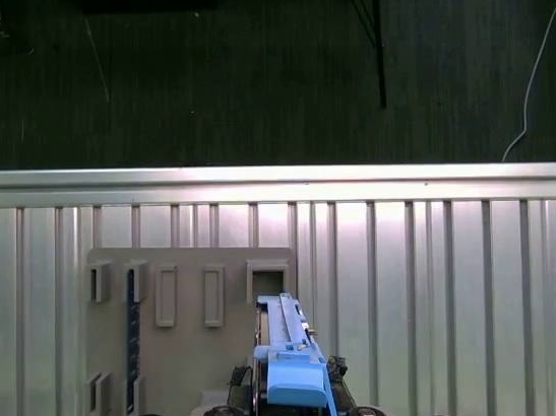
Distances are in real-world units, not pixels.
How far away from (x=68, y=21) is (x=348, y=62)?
2.801ft

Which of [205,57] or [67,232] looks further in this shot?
[205,57]

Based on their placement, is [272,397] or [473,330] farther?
[473,330]

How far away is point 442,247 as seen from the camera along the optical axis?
16.18 inches

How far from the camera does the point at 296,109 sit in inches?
46.86

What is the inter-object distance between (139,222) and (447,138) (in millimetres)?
1042

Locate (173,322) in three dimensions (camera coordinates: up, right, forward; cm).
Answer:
(-10.9, -10.0, 37.9)

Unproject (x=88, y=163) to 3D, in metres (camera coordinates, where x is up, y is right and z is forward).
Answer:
(0.132, -0.563, 1.172)

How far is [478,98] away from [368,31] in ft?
1.25

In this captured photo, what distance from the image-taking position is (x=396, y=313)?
0.41 metres

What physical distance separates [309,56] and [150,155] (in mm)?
554

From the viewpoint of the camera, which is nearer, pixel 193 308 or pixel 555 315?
pixel 193 308

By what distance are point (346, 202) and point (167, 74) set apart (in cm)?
96.4

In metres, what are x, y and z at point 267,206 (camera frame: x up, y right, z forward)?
(0.001, -0.010, 0.404)

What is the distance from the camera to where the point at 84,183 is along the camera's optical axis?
1.292ft

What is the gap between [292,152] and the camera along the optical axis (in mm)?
1184

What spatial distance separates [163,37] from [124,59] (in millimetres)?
134

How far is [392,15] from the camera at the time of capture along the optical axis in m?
1.20

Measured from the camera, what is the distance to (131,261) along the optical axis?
38.0cm

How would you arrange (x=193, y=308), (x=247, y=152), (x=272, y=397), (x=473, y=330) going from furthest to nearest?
(x=247, y=152) > (x=473, y=330) > (x=193, y=308) > (x=272, y=397)

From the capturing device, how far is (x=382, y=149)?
46.80 inches

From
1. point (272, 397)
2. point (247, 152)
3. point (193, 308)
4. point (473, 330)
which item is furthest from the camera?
point (247, 152)

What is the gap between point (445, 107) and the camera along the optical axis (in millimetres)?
1198
